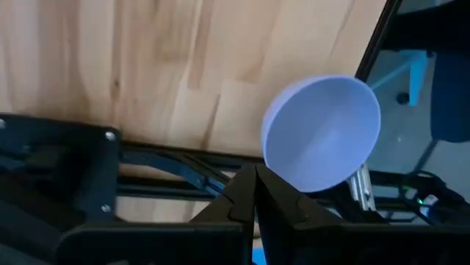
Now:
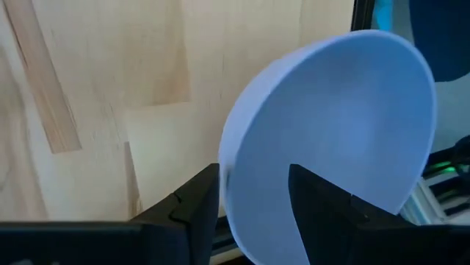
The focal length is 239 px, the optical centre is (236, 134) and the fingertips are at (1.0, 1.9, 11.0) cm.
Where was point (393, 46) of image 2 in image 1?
[362, 90]
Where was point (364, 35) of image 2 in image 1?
[348, 79]
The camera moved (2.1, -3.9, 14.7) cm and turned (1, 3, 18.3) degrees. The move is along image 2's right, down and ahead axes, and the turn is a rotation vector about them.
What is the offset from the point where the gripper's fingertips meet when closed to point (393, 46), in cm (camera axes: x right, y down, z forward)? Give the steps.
Match in image 1: (362, 90)
Lens distortion: small
Corrected for the turn = (362, 90) rotated by (-1, -3, -18.3) degrees = (327, 61)
Shift in x = 327 - 393 = -66 px
Pixels from centre = 327 - 236 = 91 px
Depth = (focal length · move right - pixels from centre · move ahead) / shift = (239 · 2.1 - 91 · 14.7) / (-66) = (501.9 - 1337.7) / (-66) = -835.8 / (-66) = 12.7 cm
Right of the camera = (x - centre x) · depth / focal length = (393 - 236) · 12.7 / 239 = 8.3 cm
Down from the camera = (y - centre y) · depth / focal length = (46 - 134) · 12.7 / 239 = -4.7 cm
From the fingertips = (right, down, depth) - fingertips = (8.3, -4.7, 12.7) - (1.0, 1.9, 11.0) = (7.3, -6.6, 1.7) cm
Would closing now pinch that exact spot? no
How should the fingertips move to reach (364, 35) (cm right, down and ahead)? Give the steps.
Match in image 1: (348, 79)
Lens distortion: small
Corrected for the turn = (348, 79) rotated by (-1, -3, -18.3) degrees = (311, 55)
Shift in x = 311 - 364 = -53 px
Pixels from centre = 311 - 236 = 75 px
Depth = (focal length · move right - pixels from centre · move ahead) / shift = (239 · 2.1 - 75 · 14.7) / (-53) = (501.9 - 1102.5) / (-53) = -600.6 / (-53) = 11.3 cm
Right of the camera = (x - centre x) · depth / focal length = (364 - 236) · 11.3 / 239 = 6.1 cm
Down from the camera = (y - centre y) · depth / focal length = (35 - 134) · 11.3 / 239 = -4.7 cm
From the fingertips = (right, down, depth) - fingertips = (6.1, -4.7, 11.3) - (1.0, 1.9, 11.0) = (5.1, -6.6, 0.3) cm
Would closing now pinch that exact spot? no
